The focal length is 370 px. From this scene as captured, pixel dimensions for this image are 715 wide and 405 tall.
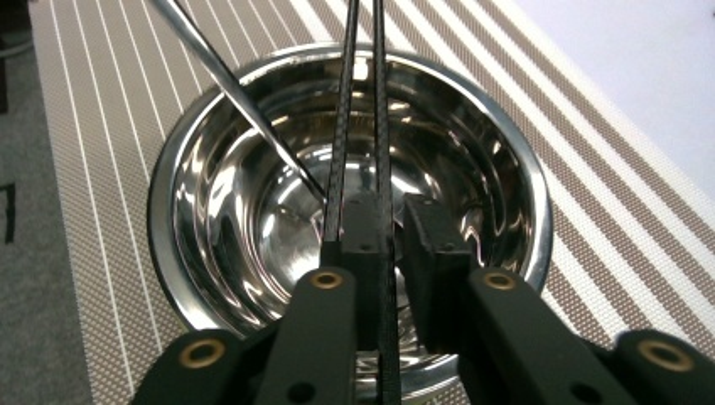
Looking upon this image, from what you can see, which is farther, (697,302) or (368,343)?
(697,302)

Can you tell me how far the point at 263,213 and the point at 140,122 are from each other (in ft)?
0.308

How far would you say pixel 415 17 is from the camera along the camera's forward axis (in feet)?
0.818

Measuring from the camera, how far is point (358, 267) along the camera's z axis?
0.077 meters

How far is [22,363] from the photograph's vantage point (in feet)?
2.354

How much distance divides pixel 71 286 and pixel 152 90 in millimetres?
810

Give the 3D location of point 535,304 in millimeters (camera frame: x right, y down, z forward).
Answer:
(31, 18, 64)

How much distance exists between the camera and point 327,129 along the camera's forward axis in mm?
173

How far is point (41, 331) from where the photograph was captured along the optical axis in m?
0.744

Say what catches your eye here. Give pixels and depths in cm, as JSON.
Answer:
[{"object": "silver rod", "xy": [235, 93], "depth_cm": 14.1}]

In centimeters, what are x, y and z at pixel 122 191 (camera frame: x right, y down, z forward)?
(-11.4, -0.5, 17.6)

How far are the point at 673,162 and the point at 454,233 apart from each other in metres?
0.208

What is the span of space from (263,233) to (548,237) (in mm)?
113

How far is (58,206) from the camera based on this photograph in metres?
0.866

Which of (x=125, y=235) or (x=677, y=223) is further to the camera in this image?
(x=677, y=223)

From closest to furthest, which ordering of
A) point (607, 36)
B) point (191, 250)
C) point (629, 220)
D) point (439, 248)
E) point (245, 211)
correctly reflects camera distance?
point (439, 248) → point (191, 250) → point (245, 211) → point (629, 220) → point (607, 36)

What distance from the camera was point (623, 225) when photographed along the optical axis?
0.188 meters

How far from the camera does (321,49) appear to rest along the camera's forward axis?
155 millimetres
